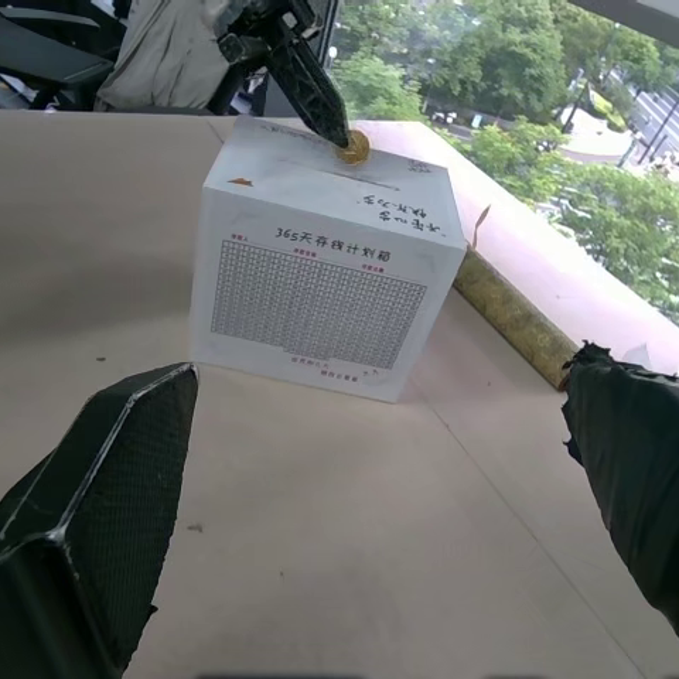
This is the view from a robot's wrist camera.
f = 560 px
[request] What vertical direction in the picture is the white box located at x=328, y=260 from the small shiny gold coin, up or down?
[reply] Down
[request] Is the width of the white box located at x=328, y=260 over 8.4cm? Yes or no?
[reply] Yes
